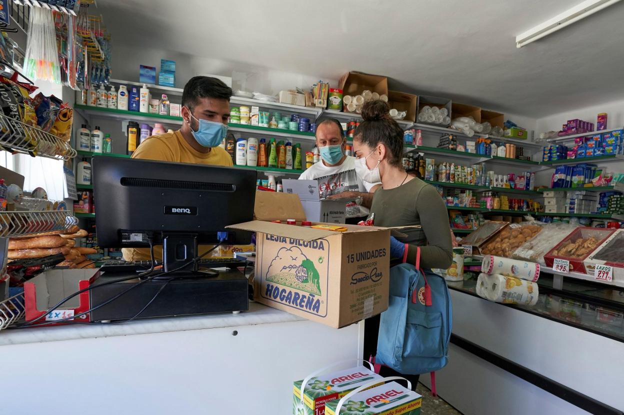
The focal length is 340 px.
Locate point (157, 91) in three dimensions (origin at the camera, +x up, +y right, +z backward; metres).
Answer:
(1.29, -1.72, -3.79)

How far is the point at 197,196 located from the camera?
1.00 m

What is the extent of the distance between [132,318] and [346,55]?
3741 mm

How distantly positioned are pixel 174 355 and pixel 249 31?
3348 mm

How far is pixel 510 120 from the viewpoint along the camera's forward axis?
19.4 feet

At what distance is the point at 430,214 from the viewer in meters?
1.58

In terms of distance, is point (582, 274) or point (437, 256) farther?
point (582, 274)

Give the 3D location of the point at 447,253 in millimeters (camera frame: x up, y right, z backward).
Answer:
(-209, 620, -1555)

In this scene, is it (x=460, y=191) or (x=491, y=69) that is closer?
(x=491, y=69)

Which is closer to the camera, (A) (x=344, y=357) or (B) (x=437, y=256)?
(A) (x=344, y=357)

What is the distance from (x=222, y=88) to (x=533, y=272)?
2.20 m

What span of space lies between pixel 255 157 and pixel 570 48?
141 inches

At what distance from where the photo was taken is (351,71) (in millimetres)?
4367

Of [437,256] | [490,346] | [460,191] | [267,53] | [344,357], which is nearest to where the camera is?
[344,357]

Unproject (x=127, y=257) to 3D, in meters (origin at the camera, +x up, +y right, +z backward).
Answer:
(-0.22, -0.82, -1.51)

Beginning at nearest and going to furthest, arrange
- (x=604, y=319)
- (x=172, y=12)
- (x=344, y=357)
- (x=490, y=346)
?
1. (x=344, y=357)
2. (x=604, y=319)
3. (x=490, y=346)
4. (x=172, y=12)

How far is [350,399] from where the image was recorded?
3.17 ft

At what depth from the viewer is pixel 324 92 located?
167 inches

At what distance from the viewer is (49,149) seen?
3.59ft

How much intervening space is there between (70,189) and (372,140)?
1474 mm

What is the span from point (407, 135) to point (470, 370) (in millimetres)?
3191

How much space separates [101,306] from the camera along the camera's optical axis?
878 mm

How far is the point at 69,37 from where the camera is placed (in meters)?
1.92
